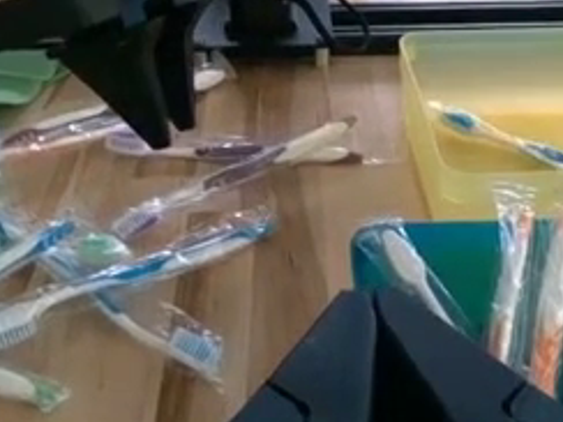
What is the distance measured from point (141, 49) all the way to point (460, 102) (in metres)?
0.284

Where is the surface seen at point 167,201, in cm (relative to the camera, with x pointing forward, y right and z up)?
(50.0, -7.5, 0.7)

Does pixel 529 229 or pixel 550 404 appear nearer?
pixel 550 404

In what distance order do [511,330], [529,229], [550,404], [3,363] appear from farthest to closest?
1. [3,363]
2. [529,229]
3. [511,330]
4. [550,404]

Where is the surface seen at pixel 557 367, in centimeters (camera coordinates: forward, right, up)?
(32.6, 12.2, -6.9)

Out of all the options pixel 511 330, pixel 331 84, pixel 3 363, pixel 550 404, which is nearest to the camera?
pixel 550 404

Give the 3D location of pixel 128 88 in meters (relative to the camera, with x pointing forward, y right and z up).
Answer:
(0.391, -0.080, 0.064)

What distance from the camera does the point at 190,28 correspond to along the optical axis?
424 mm

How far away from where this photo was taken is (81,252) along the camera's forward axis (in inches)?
17.60

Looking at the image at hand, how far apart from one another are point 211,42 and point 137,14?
29.3cm

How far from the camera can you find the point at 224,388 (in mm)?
378

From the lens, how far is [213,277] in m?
0.442

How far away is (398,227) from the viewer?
367 mm

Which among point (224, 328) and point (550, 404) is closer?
point (550, 404)

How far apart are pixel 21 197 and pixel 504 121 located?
0.354 metres

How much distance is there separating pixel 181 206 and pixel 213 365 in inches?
5.46

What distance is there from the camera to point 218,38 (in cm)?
66.0

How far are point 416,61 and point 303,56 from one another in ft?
0.440

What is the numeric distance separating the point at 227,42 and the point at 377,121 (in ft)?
0.540

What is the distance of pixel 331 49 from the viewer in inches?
26.06

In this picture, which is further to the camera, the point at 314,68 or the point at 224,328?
the point at 314,68

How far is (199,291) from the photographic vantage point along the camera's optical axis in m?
0.434

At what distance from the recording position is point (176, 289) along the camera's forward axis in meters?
0.435
